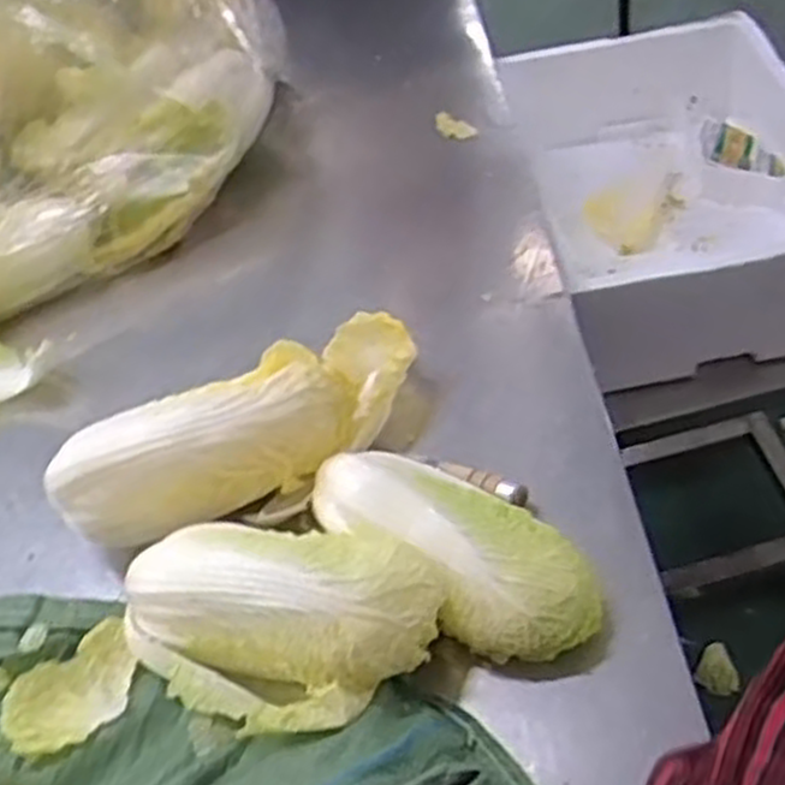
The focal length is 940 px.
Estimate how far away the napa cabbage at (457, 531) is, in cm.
72.1
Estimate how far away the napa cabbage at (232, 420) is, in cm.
79.5
